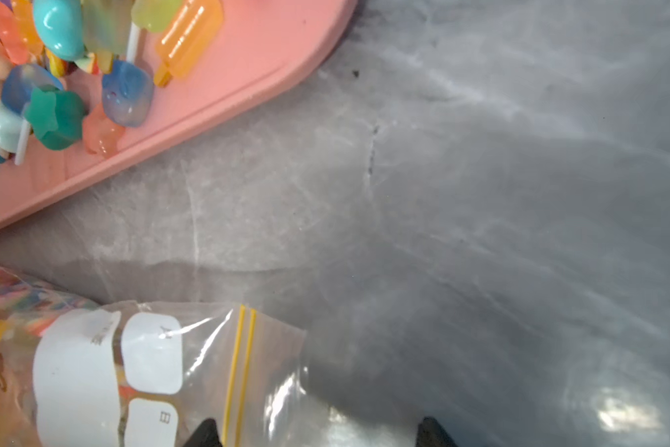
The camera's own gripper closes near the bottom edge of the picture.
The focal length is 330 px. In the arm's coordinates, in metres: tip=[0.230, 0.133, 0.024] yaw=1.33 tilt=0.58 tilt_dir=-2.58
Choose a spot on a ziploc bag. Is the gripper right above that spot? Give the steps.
Ziploc bag: pixel (59, 392)
Going straight down, the gripper lands at: (340, 410)
Gap right in the image ~ -0.089 m
Gap up in the image ~ 0.002 m
Image right, in the arm's axes = (cos(yaw), sin(yaw)) = (cos(1.33), sin(1.33)) = (0.238, 0.971)
Image up, in the arm's axes = (-sin(yaw), cos(yaw)) = (-0.971, 0.238)
Move = gap right * image right + gap up * image up = -0.089 * (0.238, 0.971) + 0.002 * (-0.971, 0.238) = (-0.023, -0.086) m
Goal = tip + move = (0.230, 0.133) + (-0.023, -0.086) = (0.207, 0.047) m
Distance to move = sqrt((-0.023)**2 + (-0.086)**2) = 0.089 m
Lined up (within 0.02 m)? 0.089 >= 0.02, so no
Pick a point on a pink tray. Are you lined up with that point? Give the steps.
Pink tray: pixel (283, 26)
Going straight down, the gripper lands at: (340, 410)
Gap right in the image ~ -0.017 m
Gap up in the image ~ 0.113 m
Image right, in the arm's axes = (cos(yaw), sin(yaw)) = (cos(1.33), sin(1.33)) = (0.238, 0.971)
Image up, in the arm's axes = (-sin(yaw), cos(yaw)) = (-0.971, 0.238)
Move = gap right * image right + gap up * image up = -0.017 * (0.238, 0.971) + 0.113 * (-0.971, 0.238) = (-0.114, 0.010) m
Goal = tip + move = (0.230, 0.133) + (-0.114, 0.010) = (0.116, 0.143) m
Distance to move = sqrt((-0.114)**2 + 0.010**2) = 0.114 m
Lined up (within 0.02 m)? 0.114 >= 0.02, so no
